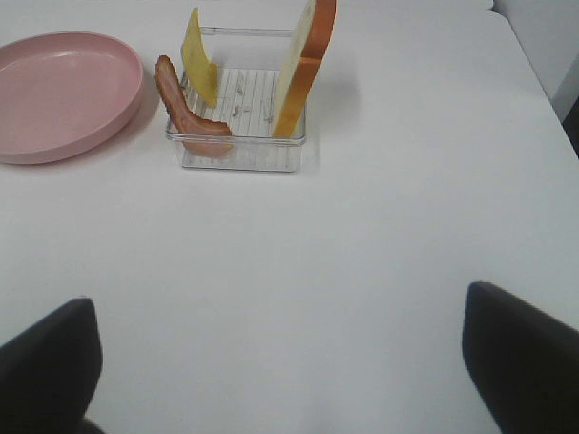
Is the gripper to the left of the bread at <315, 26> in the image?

Yes.

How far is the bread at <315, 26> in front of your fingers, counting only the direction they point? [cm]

34.0

